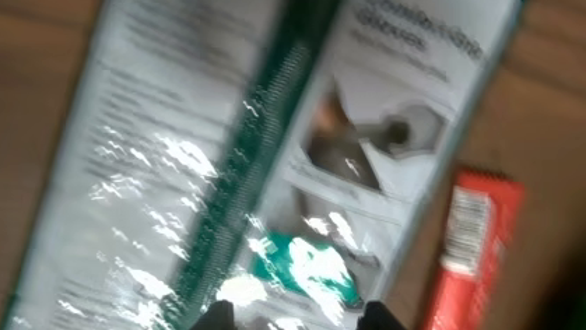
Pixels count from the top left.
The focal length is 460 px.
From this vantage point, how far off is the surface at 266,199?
Approx. 17.9 cm
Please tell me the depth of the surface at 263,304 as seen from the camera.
Approx. 19.0 cm
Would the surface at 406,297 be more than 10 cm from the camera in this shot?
Yes
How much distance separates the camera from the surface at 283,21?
Approx. 16.3 cm
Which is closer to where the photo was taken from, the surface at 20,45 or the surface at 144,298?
The surface at 20,45
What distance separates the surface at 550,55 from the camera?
Approx. 17.7 cm
